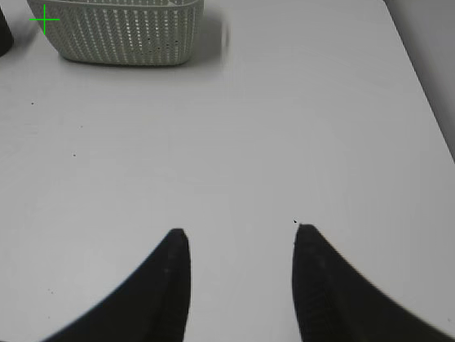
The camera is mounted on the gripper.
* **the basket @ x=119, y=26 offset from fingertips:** 133 mm left, then 38 mm up, then 389 mm forward
